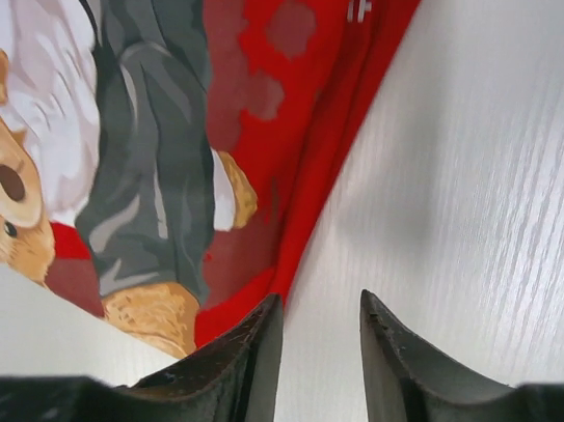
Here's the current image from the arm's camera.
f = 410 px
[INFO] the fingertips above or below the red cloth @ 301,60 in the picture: below
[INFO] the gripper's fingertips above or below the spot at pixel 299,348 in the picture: above
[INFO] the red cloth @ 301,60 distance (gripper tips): 8.6 centimetres
